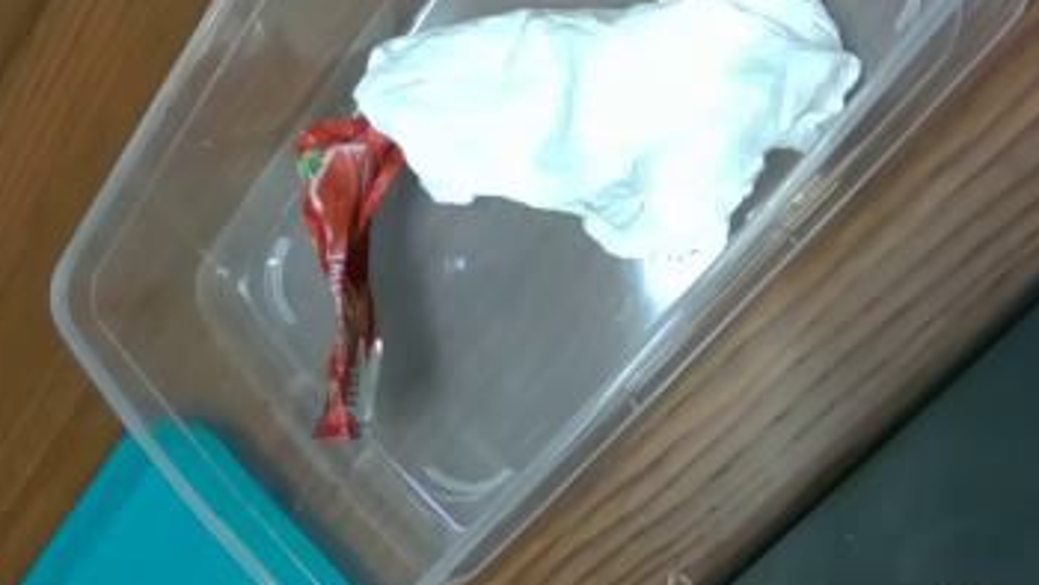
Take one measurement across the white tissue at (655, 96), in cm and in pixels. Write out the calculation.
Real span ~ 15.8 cm
Opposite edges: (436, 200), (826, 17)
Span in the image = sqrt((826 - 436)**2 + (200 - 17)**2) = 431 px
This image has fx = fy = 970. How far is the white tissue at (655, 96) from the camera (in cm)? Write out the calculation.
Distance from the camera = focal length * real span / span in the image = 970 * 15.8 / 431 = 35.6 cm
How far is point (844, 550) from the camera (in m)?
0.344
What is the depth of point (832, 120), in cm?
31.6
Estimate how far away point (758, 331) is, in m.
0.356
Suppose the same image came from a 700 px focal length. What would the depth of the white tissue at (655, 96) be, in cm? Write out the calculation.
Distance from the camera = focal length * real span / span in the image = 700 * 15.8 / 431 = 25.7 cm
